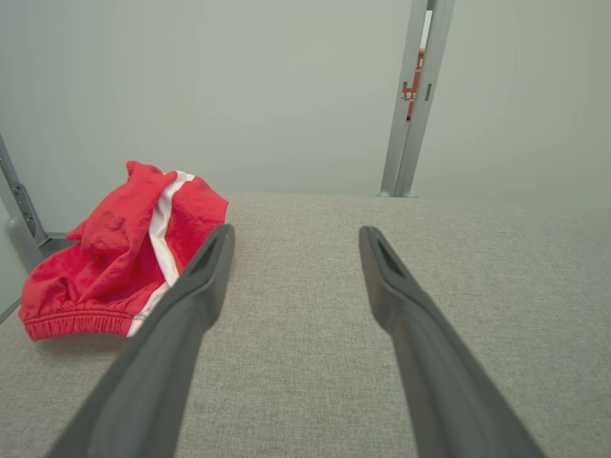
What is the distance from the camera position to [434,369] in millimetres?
63

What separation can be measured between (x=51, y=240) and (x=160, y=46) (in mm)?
661

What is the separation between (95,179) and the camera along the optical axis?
2.487 feet

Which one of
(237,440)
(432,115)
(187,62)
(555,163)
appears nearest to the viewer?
(237,440)

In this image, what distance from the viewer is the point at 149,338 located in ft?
0.21

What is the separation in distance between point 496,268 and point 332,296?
17.7 centimetres

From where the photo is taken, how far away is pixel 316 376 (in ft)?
0.73

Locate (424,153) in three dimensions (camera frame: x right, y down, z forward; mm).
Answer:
(280, -179, 745)

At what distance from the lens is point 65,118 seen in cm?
67.8

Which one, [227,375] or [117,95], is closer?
[227,375]

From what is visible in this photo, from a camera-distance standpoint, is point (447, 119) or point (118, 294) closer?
point (118, 294)

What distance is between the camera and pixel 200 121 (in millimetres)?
693

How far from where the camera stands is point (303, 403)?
0.21m

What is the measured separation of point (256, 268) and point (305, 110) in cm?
48.5

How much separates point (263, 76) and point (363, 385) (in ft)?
2.05

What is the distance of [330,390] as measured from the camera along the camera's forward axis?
0.712 ft

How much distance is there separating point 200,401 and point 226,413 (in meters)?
0.02

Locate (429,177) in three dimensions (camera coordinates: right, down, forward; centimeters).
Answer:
(30.5, -12.7, 77.7)

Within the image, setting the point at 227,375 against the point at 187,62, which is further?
the point at 187,62

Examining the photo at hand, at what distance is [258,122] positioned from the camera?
27.46 inches

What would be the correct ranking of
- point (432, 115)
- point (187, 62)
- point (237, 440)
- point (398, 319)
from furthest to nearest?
point (432, 115) → point (187, 62) → point (237, 440) → point (398, 319)

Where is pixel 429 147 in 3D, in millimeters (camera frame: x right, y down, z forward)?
(290, -192, 737)

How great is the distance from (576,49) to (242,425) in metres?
0.89
